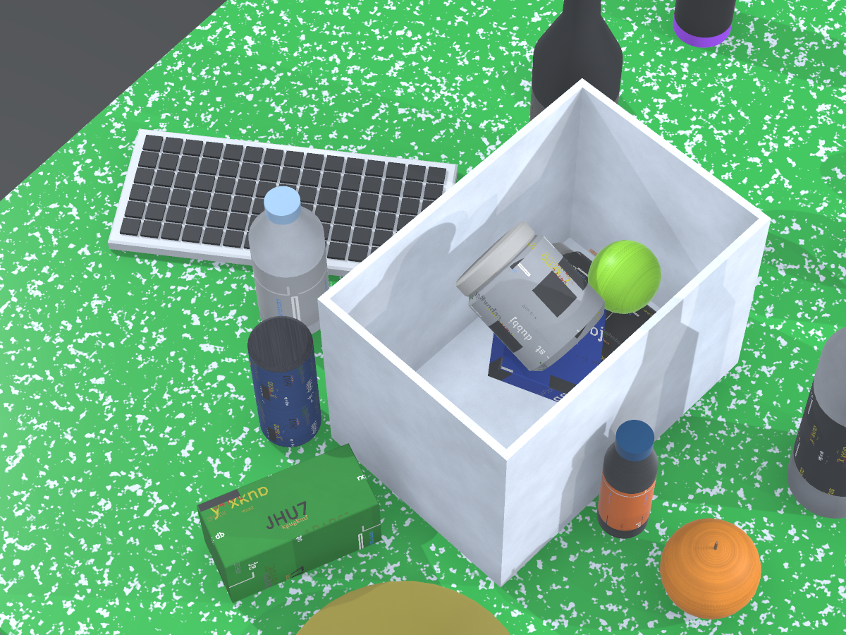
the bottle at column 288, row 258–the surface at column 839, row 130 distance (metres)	0.56
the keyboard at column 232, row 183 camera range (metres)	1.88
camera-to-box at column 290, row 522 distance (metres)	1.64
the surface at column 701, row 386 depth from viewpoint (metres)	1.76
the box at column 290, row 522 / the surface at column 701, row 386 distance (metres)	0.38
